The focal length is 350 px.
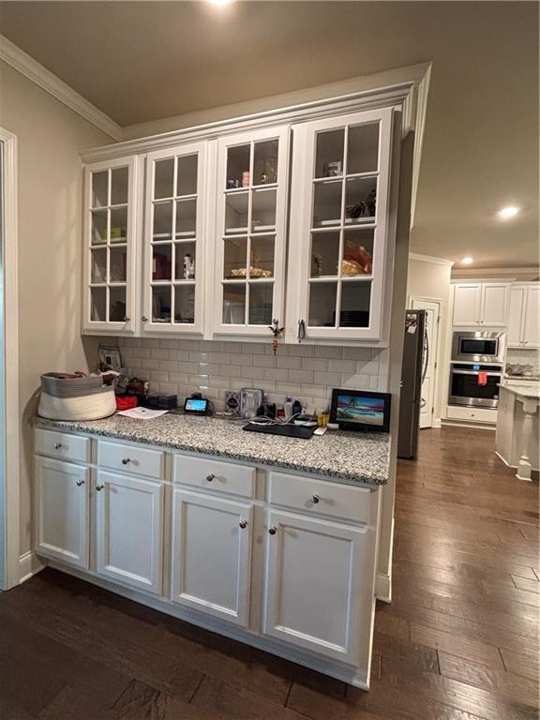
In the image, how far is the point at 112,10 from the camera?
1506 millimetres

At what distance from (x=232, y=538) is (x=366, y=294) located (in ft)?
4.22

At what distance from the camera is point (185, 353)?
234cm

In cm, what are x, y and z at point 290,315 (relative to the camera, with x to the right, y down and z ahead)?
(10, -23, 178)

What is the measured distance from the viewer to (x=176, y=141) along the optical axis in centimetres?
195

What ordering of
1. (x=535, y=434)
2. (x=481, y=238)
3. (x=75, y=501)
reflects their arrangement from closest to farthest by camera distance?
(x=75, y=501)
(x=535, y=434)
(x=481, y=238)

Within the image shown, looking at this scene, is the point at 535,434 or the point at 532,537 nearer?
the point at 532,537

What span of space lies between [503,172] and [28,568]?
4377 millimetres

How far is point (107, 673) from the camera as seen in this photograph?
146 centimetres

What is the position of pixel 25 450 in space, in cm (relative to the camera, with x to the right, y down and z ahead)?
(-140, 52, 198)

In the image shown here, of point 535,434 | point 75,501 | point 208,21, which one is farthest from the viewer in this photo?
point 535,434

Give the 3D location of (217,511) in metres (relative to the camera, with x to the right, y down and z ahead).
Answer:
(-0.24, 0.69, 1.57)

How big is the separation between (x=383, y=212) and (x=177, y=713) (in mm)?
2218

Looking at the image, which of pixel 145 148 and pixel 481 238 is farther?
pixel 481 238

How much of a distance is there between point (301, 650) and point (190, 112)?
2.97 meters

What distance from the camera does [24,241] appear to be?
1.90 metres

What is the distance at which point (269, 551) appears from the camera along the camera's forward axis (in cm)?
148

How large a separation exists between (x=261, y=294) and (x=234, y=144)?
2.63 ft

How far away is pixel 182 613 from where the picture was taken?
1.75 meters

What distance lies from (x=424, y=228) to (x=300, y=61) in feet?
9.85

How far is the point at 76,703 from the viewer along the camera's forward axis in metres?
1.34

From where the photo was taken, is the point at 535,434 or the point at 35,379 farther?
the point at 535,434

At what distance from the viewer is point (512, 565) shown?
2.27 meters
